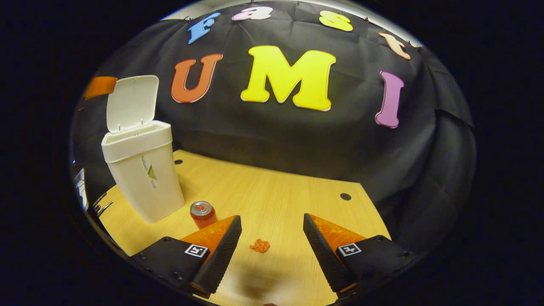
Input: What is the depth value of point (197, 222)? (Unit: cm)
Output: Roughly 23.1 cm.
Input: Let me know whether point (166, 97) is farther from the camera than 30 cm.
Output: yes
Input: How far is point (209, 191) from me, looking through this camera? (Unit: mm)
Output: Around 456 mm.
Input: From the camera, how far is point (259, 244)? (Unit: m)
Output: I'd estimate 0.286 m.
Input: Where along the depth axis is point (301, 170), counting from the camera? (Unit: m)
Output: That's 0.665 m.
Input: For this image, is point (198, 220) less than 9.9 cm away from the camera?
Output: no
